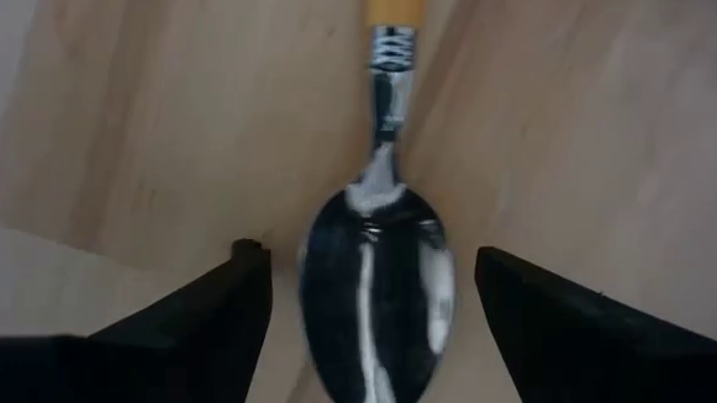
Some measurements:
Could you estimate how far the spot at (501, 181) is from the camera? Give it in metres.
approx. 0.120 metres
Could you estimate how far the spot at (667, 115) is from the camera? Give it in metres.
approx. 0.124 metres
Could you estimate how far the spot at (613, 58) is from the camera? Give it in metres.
approx. 0.117 metres
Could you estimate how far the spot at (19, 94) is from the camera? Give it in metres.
approx. 0.093 metres
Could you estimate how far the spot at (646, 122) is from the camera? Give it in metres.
approx. 0.124 metres
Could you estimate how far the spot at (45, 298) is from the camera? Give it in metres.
approx. 0.105 metres
